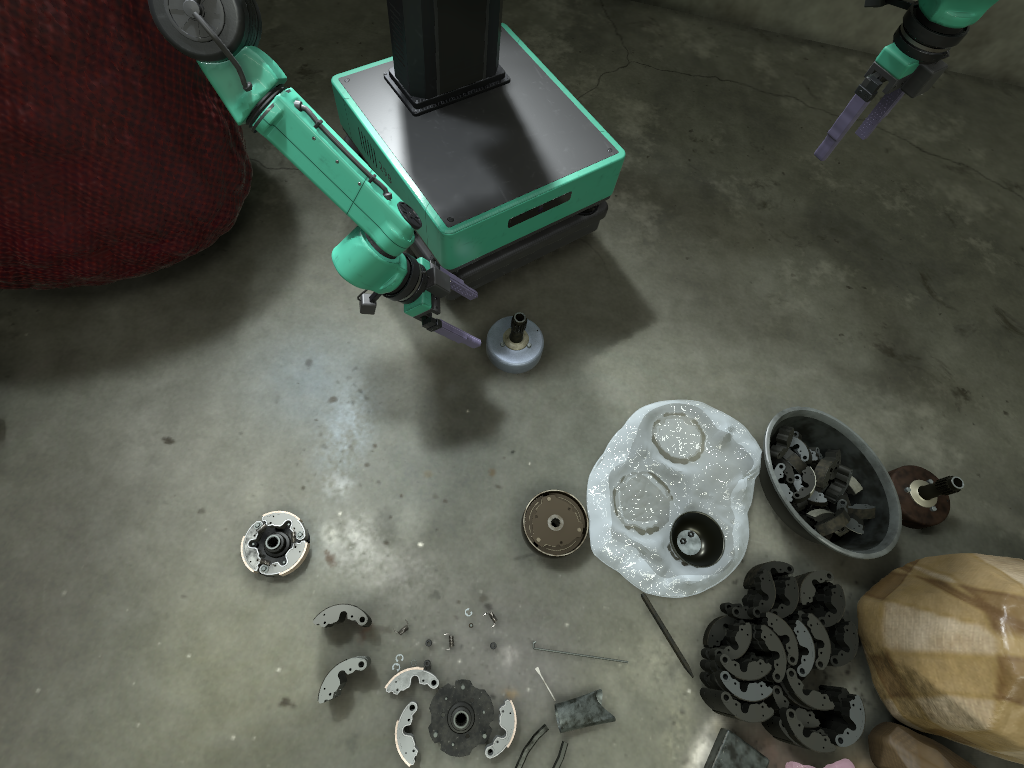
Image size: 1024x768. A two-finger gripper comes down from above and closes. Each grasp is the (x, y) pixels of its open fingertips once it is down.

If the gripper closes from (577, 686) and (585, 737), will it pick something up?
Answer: Yes

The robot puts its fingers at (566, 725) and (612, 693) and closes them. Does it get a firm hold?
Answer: No

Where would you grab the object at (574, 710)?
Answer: [[580, 686], [590, 735]]

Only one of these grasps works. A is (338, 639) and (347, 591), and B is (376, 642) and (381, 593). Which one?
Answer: A

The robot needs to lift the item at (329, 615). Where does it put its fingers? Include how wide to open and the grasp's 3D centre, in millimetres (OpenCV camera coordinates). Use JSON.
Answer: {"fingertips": [[343, 630], [345, 598]], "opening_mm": 46, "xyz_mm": [-258, 355, 852]}

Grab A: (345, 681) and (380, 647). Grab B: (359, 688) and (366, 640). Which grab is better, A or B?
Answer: B

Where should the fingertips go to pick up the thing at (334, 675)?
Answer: [[333, 660], [352, 686]]

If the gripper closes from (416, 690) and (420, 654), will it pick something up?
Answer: Yes

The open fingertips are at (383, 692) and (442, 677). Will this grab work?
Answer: Yes

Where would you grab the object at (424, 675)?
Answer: [[411, 659], [413, 694]]

